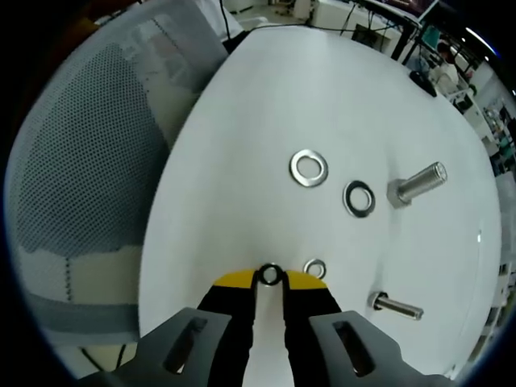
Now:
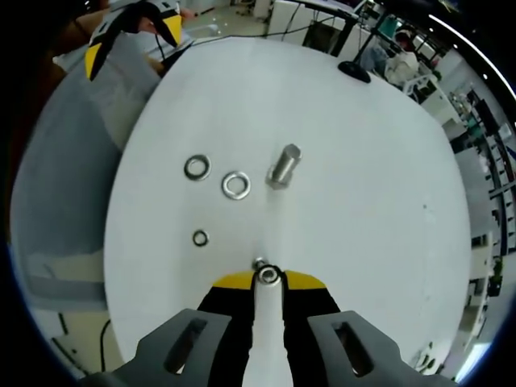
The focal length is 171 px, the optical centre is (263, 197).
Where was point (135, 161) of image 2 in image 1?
[201, 146]
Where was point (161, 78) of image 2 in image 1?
[229, 53]
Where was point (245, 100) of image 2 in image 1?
[344, 94]
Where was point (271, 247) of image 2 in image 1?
[386, 276]
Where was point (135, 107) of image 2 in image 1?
[197, 80]
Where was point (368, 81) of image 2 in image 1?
[434, 94]
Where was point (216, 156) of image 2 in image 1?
[329, 156]
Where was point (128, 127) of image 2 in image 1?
[186, 102]
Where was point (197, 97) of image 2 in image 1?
[285, 78]
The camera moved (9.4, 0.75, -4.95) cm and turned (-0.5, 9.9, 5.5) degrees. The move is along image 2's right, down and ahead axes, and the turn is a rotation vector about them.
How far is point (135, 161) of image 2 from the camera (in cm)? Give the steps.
Match in image 1: (201, 146)
Lens distortion: too large to triangulate
Estimated depth: about 19.3 cm
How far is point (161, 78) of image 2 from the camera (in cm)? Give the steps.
Match in image 1: (229, 53)
Lens distortion: too large to triangulate
Estimated depth: about 25.4 cm
